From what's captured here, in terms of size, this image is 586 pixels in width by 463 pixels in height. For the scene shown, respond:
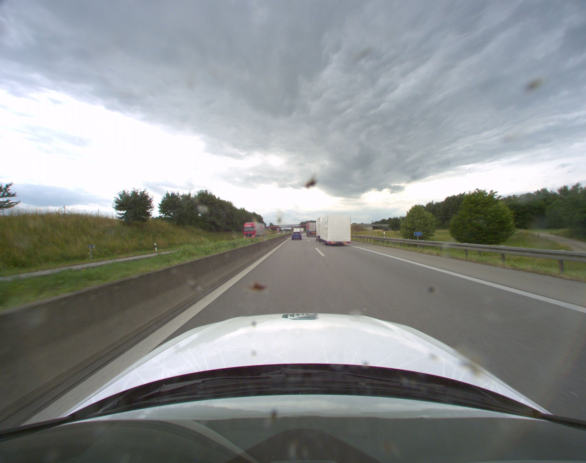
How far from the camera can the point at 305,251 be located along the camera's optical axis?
1615 centimetres

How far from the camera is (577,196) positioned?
36.4m

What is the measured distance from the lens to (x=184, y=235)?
41327mm

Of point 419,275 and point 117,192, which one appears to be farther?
point 117,192

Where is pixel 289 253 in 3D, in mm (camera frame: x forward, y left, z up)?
(14866, 513, -1553)

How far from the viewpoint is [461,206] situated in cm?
2483

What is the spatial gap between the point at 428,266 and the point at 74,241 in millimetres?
28976

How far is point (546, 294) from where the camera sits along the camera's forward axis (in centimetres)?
485

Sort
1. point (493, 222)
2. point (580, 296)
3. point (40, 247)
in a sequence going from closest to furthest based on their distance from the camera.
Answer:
point (580, 296) < point (40, 247) < point (493, 222)

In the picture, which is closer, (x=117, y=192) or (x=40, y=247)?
(x=40, y=247)

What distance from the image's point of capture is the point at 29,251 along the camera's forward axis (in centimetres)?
1622

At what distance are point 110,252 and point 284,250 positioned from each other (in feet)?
63.4

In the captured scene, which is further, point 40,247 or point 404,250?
point 40,247

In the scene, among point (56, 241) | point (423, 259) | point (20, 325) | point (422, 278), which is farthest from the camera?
point (56, 241)

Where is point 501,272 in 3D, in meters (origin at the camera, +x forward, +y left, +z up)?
(7.18, -6.68, -1.38)

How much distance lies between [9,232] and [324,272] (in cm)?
2528

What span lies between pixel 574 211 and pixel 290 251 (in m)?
50.3

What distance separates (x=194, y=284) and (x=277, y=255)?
851 cm

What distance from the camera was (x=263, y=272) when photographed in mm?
8175

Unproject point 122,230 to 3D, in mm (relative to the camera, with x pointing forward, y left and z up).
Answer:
(28726, 22926, 16)

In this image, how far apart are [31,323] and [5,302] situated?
29.9 inches

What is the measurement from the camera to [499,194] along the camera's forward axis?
22.5 metres

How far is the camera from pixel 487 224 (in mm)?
21312
